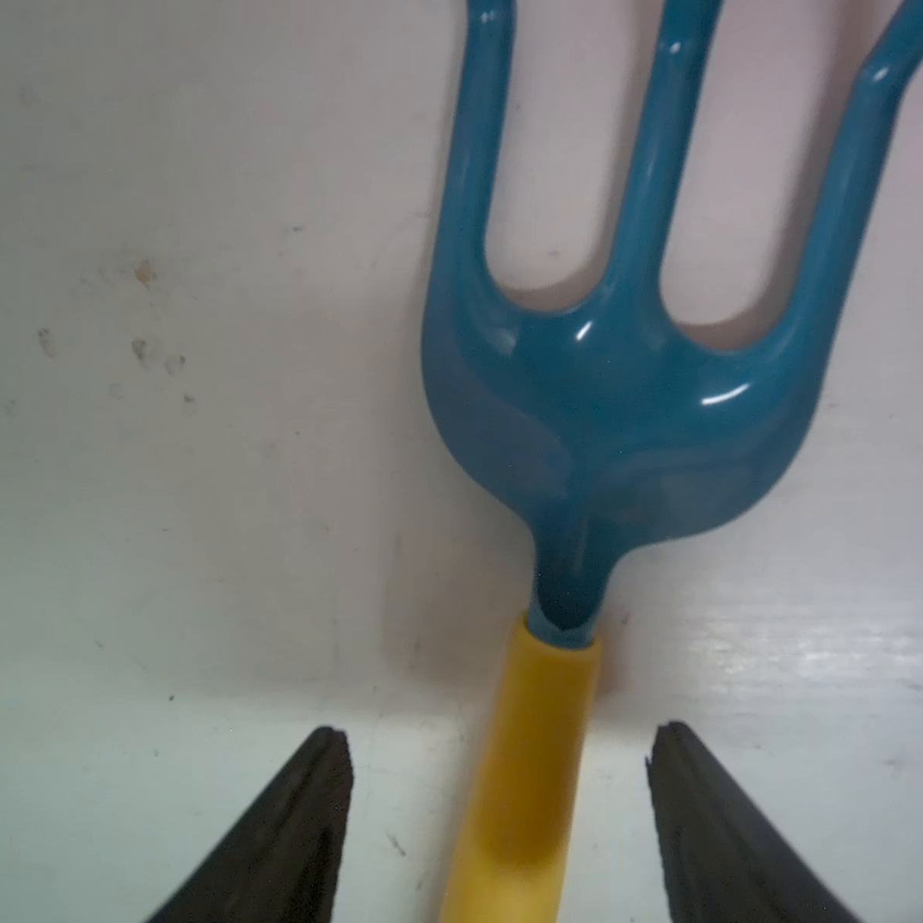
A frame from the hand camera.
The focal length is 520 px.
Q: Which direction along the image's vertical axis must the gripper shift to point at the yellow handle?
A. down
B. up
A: A.
